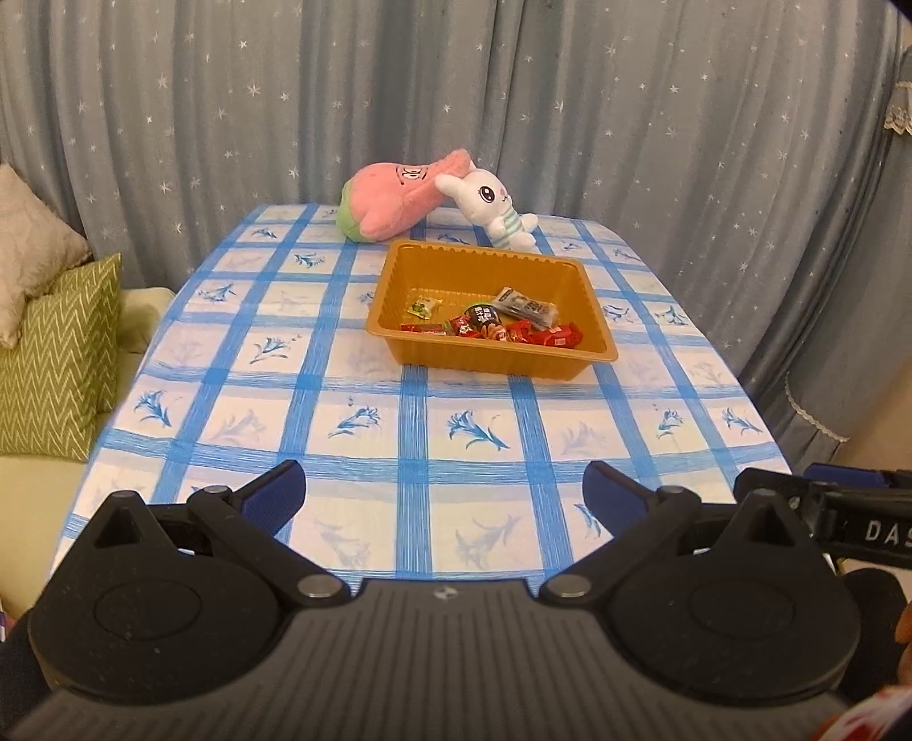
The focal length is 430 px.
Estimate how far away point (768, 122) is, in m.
0.75
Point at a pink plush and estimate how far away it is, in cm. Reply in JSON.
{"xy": [394, 200], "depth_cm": 63.9}
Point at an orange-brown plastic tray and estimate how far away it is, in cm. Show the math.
Pixel: (394, 285)
Edge pixels: (373, 298), (607, 323)
Size in the image = √((607 − 373)² + (323 − 298)²) = 235 px
Physical size ≈ 27.1 cm
Depth = focal length × physical size ÷ size in the image = 430 × 27.1 ÷ 235 = 49.6 cm
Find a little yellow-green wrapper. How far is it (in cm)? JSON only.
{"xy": [422, 308], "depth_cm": 54.7}
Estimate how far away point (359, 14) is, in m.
0.62
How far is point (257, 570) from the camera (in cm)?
6.2
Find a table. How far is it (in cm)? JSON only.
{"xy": [371, 434], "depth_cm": 40.5}
